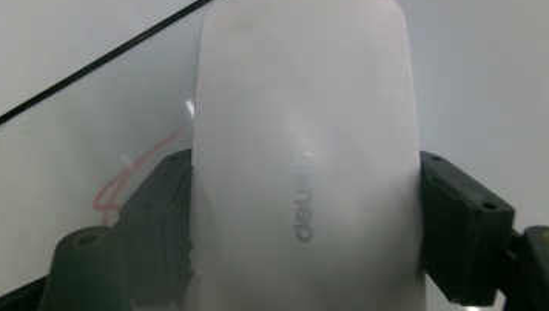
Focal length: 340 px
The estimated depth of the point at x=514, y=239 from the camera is 69mm.
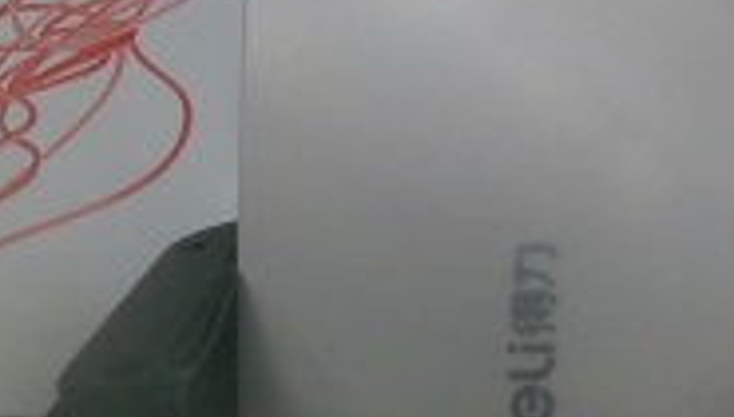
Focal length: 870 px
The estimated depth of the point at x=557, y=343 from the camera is 82mm.
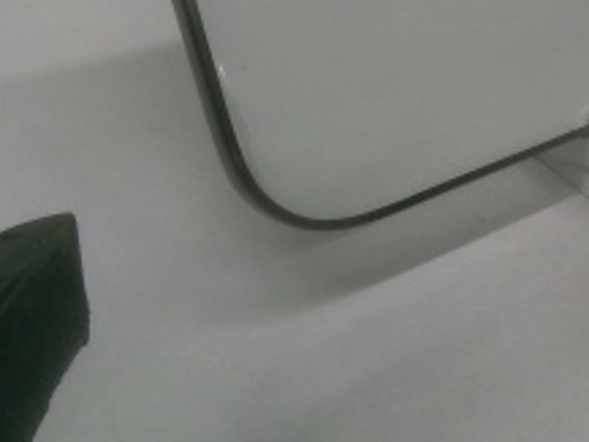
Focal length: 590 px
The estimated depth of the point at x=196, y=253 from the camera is 194mm.
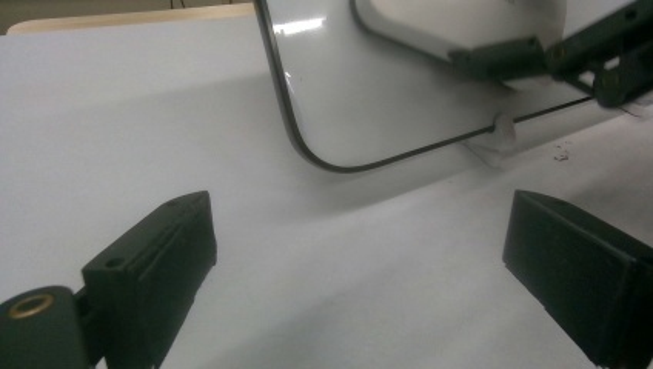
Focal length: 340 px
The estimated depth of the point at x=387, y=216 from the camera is 190mm.
